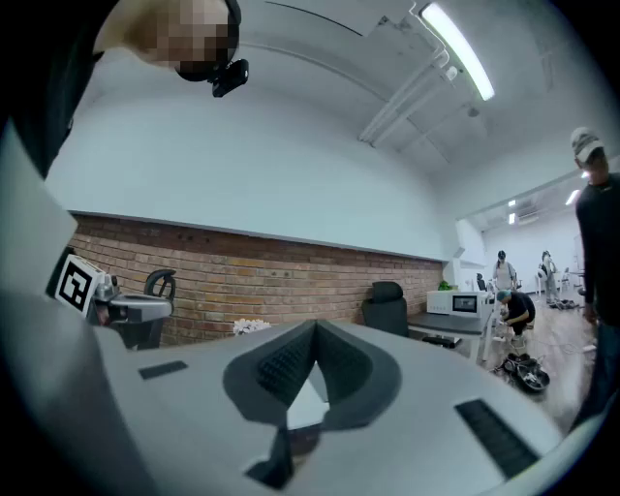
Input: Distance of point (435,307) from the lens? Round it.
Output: 129 centimeters
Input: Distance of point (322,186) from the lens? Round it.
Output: 111 centimeters
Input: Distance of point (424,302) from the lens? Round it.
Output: 158 centimeters
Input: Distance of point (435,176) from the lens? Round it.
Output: 224 centimeters
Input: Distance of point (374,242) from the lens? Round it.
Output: 120 centimeters
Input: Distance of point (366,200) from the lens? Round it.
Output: 129 centimeters
